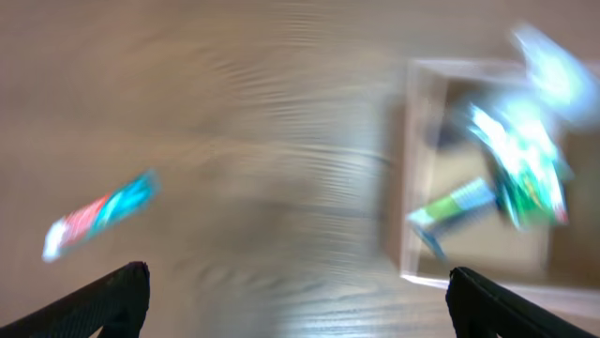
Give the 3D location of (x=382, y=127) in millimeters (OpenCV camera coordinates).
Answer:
(98, -51, 367)

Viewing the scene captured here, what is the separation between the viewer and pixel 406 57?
368 mm

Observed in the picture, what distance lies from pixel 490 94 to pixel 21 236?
24.48 inches

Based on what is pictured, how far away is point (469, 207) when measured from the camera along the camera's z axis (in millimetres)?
356

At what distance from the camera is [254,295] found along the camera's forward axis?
0.371m

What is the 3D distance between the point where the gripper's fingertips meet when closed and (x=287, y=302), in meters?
0.301

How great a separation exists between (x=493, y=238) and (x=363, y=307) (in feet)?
0.565

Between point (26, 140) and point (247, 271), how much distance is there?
1.126ft

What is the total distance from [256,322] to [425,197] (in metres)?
0.253

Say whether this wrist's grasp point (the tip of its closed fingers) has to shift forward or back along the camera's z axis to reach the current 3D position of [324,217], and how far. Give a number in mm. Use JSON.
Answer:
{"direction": "forward", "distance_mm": 273}

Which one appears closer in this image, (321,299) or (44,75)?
(321,299)

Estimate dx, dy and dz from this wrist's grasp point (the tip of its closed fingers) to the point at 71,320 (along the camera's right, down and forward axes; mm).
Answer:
(-48, -2, -31)

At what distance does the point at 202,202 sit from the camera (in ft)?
1.248

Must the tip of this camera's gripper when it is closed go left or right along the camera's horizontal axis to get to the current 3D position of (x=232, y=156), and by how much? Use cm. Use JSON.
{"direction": "left", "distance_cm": 8.5}

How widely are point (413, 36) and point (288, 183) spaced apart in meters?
0.235

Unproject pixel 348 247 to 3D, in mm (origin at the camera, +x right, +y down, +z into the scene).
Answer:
(57, 93, 365)

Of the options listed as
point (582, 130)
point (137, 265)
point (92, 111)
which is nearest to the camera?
point (137, 265)

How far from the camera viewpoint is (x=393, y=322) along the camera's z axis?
35.8cm

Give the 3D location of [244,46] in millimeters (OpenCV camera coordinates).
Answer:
(-71, -156, 384)

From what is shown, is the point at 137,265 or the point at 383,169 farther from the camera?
the point at 383,169

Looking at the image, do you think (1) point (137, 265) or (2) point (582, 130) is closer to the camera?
(1) point (137, 265)

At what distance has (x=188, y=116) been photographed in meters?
0.386

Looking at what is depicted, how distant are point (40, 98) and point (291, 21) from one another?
0.348 meters

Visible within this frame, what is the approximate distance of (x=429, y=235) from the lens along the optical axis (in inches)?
14.10

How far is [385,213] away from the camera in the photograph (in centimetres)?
36.3

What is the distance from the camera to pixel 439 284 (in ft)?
1.166

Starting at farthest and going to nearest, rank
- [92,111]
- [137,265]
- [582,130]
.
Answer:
[92,111] → [582,130] → [137,265]
